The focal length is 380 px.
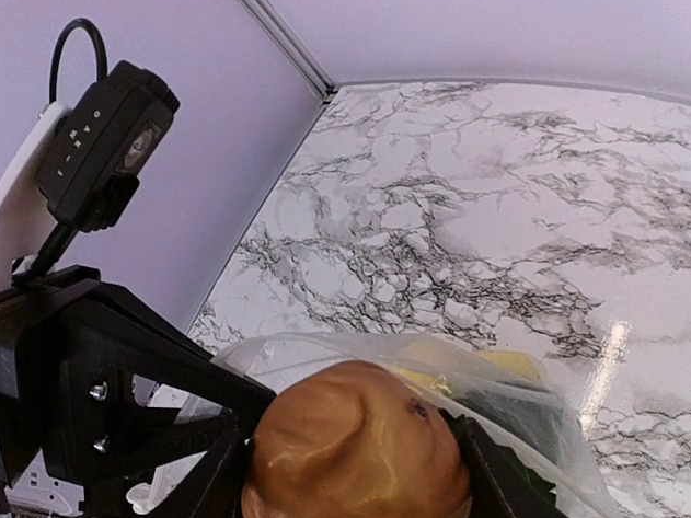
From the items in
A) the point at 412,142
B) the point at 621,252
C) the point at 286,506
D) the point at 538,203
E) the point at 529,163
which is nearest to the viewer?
the point at 286,506

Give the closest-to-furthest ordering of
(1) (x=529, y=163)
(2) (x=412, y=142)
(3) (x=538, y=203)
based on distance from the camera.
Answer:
(3) (x=538, y=203) → (1) (x=529, y=163) → (2) (x=412, y=142)

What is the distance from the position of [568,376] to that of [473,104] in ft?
1.209

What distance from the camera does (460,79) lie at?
0.509 m

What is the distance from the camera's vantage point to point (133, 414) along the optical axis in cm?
12.3

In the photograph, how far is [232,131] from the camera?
2.048 feet

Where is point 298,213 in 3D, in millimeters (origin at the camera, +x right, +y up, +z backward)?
(-70, 68, -554)

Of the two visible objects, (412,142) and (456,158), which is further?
(412,142)

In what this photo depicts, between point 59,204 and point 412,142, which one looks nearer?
point 59,204

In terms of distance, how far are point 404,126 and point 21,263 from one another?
50.9cm

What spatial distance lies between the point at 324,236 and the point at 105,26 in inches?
18.45

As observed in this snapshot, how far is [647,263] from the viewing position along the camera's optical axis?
27.0 cm

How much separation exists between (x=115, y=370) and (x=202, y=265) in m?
0.560

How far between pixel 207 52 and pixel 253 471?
65.4 cm

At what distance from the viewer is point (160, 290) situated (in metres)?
0.590

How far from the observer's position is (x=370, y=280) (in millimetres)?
430

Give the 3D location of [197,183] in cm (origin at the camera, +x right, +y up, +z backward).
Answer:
(-25.1, 12.8, -60.0)

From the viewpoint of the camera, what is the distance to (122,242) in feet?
1.726

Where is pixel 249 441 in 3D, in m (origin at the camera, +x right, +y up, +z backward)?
(-0.024, -0.046, -0.085)

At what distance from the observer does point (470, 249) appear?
0.382m

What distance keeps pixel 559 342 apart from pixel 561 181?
0.174 m

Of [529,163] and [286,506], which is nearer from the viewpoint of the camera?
[286,506]

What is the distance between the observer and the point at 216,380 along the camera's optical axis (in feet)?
0.383
